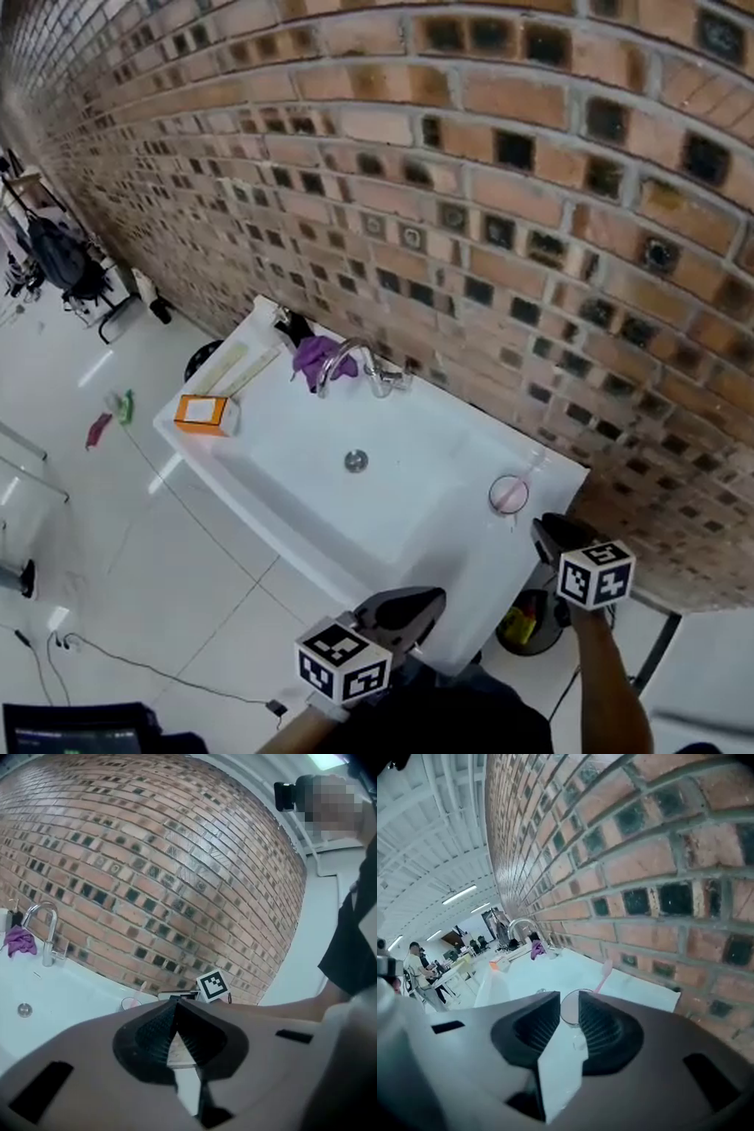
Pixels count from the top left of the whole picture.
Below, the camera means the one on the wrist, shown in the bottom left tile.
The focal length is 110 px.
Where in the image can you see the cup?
(131, 1004)

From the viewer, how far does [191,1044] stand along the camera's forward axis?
8.0 cm

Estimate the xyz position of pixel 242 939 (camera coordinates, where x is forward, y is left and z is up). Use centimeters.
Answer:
(58.2, -28.8, 1.4)

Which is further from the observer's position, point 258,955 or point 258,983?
point 258,983

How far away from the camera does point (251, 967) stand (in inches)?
26.21

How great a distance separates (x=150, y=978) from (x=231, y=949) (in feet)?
1.39

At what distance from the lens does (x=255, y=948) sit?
63.7 centimetres

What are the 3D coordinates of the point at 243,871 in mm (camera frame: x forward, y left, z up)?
(500, -291, 364)

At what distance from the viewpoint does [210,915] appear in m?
0.49

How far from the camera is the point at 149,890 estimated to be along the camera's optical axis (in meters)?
0.38

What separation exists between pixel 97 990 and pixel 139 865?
51.3cm

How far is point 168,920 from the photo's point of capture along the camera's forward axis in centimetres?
42.9

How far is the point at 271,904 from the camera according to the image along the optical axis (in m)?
0.62

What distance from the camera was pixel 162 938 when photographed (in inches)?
17.17

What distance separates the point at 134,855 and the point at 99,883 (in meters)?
0.17

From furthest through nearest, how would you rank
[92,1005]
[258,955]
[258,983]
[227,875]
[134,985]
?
[258,983], [258,955], [227,875], [134,985], [92,1005]

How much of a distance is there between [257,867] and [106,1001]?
981mm

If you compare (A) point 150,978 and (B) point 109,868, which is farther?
(A) point 150,978
